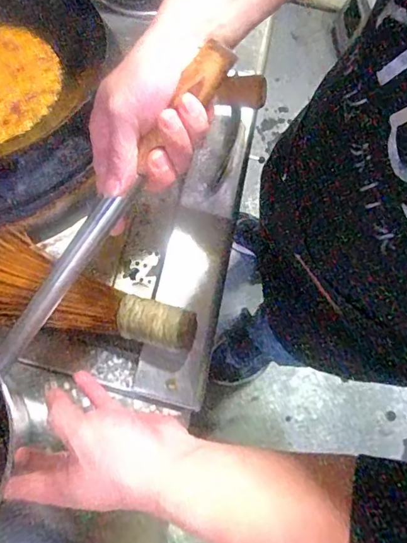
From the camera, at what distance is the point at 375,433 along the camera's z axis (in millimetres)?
1317

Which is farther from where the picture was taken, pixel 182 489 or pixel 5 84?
pixel 5 84

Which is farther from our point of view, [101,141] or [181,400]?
[181,400]

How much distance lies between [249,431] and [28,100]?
3.249 ft

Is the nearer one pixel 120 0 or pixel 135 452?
pixel 135 452

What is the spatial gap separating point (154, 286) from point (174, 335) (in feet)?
0.45

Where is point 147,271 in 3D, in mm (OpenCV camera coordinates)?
(-78, -6, 641)

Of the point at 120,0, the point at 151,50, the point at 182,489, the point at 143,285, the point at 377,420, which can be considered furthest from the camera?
the point at 377,420

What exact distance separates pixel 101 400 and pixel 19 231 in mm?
257

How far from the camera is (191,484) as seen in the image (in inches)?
14.01

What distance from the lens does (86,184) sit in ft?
1.98

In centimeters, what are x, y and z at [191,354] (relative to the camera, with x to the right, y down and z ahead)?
(-1.7, 8.7, 57.2)

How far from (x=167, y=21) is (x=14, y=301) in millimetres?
369

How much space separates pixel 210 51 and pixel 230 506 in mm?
299

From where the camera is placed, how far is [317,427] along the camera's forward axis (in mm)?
1319

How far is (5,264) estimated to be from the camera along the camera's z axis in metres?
0.56

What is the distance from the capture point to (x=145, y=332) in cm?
53.0

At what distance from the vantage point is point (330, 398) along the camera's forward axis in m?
1.33

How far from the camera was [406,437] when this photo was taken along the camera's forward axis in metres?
1.33

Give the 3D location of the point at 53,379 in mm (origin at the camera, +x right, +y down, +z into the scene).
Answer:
(-171, 115, 557)

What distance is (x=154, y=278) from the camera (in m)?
0.64

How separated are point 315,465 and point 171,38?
1.036 feet

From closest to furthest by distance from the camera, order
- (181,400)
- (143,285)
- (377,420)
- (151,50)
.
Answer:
(151,50) < (181,400) < (143,285) < (377,420)
